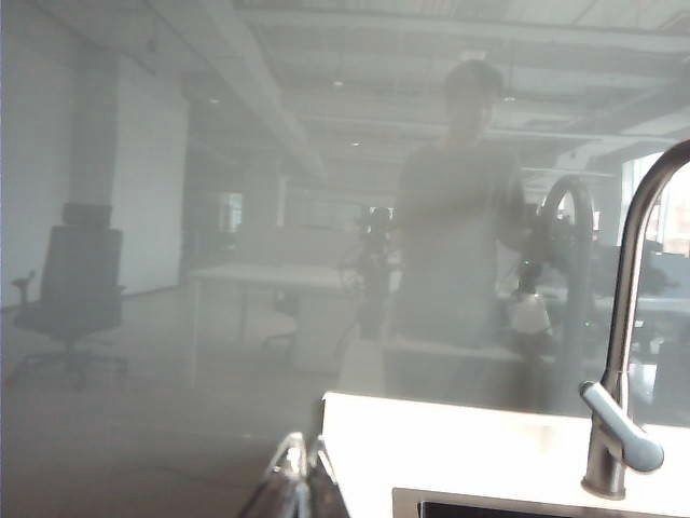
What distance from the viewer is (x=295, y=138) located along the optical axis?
0.624 meters

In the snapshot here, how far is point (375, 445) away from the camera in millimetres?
627

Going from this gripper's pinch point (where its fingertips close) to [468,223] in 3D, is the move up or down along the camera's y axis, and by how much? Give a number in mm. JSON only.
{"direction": "up", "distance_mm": 85}

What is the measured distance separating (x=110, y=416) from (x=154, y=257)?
217 millimetres

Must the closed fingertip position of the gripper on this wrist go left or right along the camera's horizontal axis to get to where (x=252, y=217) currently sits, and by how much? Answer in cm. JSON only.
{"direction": "left", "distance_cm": 12.2}

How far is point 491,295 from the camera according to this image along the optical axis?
63.7 centimetres

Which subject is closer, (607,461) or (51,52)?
(607,461)

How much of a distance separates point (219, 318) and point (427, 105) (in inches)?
15.09

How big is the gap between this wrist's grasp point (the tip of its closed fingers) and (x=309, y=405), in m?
0.572

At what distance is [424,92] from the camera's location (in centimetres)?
62.0

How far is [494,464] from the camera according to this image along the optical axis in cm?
61.1

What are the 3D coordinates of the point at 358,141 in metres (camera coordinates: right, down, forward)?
(0.005, -0.151, 0.624)

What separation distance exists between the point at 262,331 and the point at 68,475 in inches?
12.62

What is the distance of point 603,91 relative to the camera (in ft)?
2.029

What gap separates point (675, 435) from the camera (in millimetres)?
634

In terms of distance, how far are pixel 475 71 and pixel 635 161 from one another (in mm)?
233

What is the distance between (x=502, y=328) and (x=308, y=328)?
0.254 metres

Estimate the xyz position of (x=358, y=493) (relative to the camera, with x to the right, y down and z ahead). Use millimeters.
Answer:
(4, 242, 510)

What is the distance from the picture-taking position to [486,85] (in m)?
0.619

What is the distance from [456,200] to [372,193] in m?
0.108

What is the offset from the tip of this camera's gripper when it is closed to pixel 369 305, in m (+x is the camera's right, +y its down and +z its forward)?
(0.029, 0.022, 0.542)

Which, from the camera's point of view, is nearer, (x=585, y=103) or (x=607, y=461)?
(x=607, y=461)

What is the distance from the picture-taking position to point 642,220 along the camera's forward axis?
0.539m

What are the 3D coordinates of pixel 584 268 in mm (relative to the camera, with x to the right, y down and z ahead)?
(298, 10, 635)
